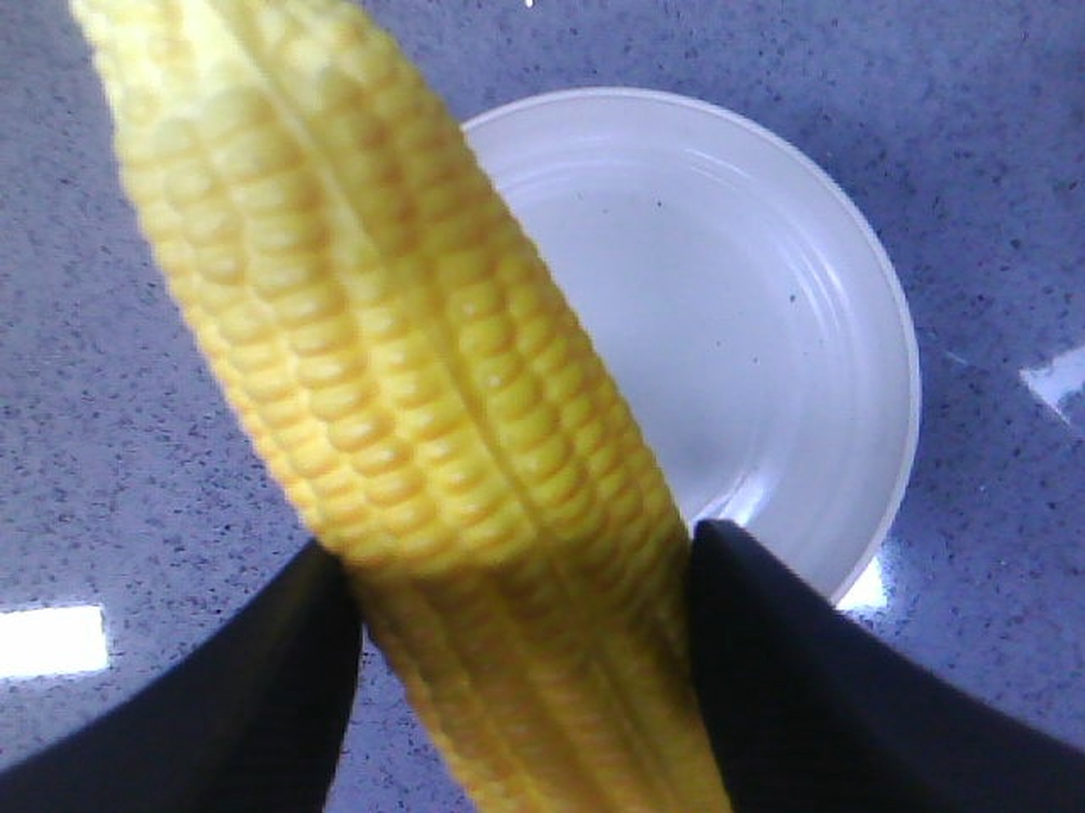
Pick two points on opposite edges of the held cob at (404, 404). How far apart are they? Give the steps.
Physical size ≈ 4.1 cm
Opposite edges: (277, 479), (568, 308)
Size in pixels = √((568 - 277)² + (479 - 308)²) = 338 px
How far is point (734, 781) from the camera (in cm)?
10.3
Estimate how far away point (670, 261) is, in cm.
29.2
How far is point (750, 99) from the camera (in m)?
0.301
